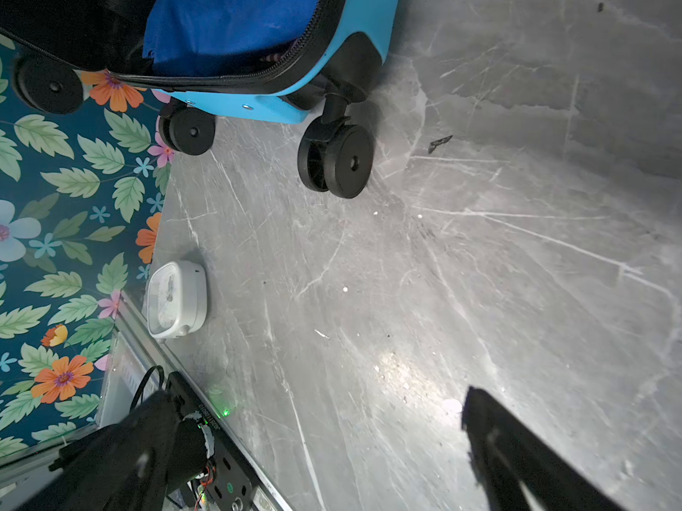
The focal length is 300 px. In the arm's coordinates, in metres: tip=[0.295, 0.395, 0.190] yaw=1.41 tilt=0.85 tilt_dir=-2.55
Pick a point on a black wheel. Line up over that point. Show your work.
Black wheel: at (349, 148)
Spot straight below the gripper: (455, 323)
Offset right in the image ≈ -0.063 m
Offset up in the image ≈ 0.130 m
Image right, in the arm's axes = (cos(yaw), sin(yaw)) = (cos(1.41), sin(1.41)) = (0.160, 0.987)
Image up, in the arm's axes = (-sin(yaw), cos(yaw)) = (-0.987, 0.160)
Move = offset right × image right + offset up × image up = -0.063 × (0.160, 0.987) + 0.130 × (-0.987, 0.160) = (-0.138, -0.041) m
Target = tip + move = (0.295, 0.395) + (-0.138, -0.041) = (0.157, 0.354) m
Distance to move = √((-0.138)² + (-0.041)²) = 0.144 m
Lined up to begin with (within 0.02 m)? 0.144 ≥ 0.02, so no
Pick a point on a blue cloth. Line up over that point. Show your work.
Blue cloth: at (259, 10)
Spot straight below the gripper: (455, 323)
Offset right in the image ≈ -0.081 m
Offset up in the image ≈ 0.200 m
Image right, in the arm's axes = (cos(yaw), sin(yaw)) = (cos(1.41), sin(1.41)) = (0.160, 0.987)
Image up, in the arm's axes = (-sin(yaw), cos(yaw)) = (-0.987, 0.160)
Move = offset right × image right + offset up × image up = -0.081 × (0.160, 0.987) + 0.200 × (-0.987, 0.160) = (-0.210, -0.048) m
Target = tip + move = (0.295, 0.395) + (-0.210, -0.048) = (0.085, 0.347) m
Distance to move = √((-0.210)² + (-0.048)²) = 0.215 m
Lined up to begin with (within 0.02 m)? 0.215 ≥ 0.02, so no
